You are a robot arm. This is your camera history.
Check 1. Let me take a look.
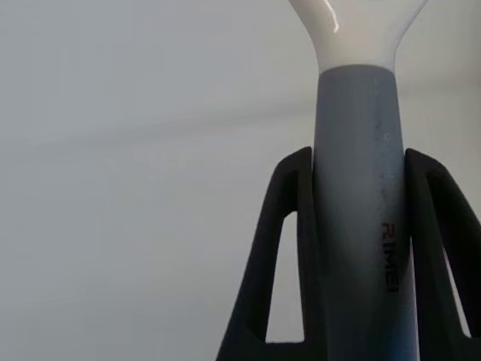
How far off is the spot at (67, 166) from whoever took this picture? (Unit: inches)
about 13.4 inches
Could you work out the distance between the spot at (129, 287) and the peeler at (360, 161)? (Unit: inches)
about 9.3 inches
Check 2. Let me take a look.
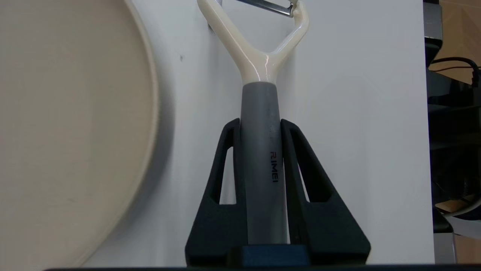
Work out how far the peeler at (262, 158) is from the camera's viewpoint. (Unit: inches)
about 4.4 inches
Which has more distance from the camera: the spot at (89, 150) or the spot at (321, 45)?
the spot at (321, 45)
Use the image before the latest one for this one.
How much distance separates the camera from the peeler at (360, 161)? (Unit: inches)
about 4.4 inches
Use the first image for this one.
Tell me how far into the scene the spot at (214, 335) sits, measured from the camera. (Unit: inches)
about 12.0 inches
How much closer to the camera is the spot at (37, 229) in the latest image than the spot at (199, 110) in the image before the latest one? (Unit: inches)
7.3 inches
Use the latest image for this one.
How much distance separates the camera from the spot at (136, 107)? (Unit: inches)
about 6.0 inches
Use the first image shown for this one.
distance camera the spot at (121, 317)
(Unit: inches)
about 12.7 inches
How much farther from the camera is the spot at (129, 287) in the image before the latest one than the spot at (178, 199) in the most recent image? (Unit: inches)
6.5 inches
